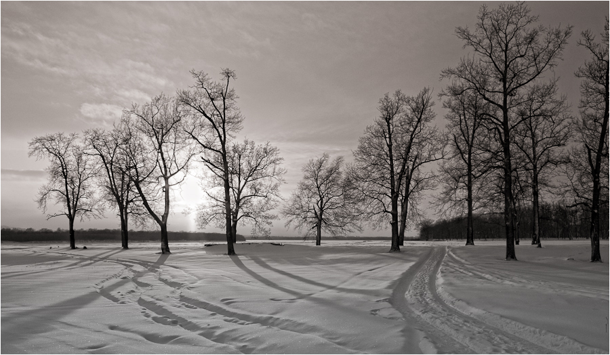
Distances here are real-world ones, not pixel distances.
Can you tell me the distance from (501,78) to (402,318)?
15.9m

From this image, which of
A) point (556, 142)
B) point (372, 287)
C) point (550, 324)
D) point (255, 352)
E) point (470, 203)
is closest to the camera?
point (255, 352)

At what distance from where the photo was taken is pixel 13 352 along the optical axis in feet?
15.5

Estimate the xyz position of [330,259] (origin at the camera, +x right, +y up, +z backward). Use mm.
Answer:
(1527, -4906, -19859)

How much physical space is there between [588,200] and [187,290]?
19.4 metres

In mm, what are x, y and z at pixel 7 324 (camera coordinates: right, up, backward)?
(-5267, -2613, -5859)

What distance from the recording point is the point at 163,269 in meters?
15.2

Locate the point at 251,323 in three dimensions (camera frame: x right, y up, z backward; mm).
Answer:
(-1014, -2749, -6223)

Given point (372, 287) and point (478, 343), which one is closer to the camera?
point (478, 343)

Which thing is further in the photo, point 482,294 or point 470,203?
point 470,203

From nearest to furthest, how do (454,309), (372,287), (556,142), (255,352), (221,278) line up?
1. (255,352)
2. (454,309)
3. (372,287)
4. (221,278)
5. (556,142)

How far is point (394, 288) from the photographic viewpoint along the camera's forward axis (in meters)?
9.48

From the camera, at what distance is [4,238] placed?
61.5 meters

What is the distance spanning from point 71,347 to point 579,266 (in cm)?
1670

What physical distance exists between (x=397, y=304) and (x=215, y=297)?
445cm

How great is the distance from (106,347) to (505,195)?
1806 centimetres

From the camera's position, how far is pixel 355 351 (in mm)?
4793

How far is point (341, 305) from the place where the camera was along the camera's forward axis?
24.2ft

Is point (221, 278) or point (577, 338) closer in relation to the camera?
point (577, 338)

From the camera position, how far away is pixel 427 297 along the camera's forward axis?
8289 millimetres

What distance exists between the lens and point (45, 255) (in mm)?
24781

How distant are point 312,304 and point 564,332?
4.62 metres

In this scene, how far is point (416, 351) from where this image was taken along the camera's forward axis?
4781mm
